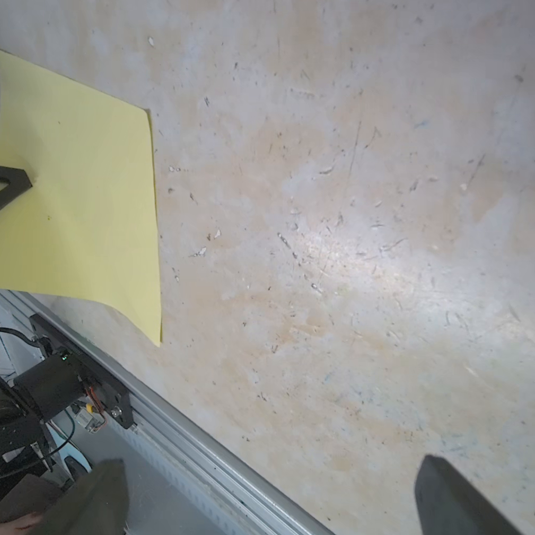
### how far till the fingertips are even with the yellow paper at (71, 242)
24.4 centimeters

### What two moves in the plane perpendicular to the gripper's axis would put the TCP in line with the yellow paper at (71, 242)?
Left: 19.5 centimeters; down: 4.8 centimeters

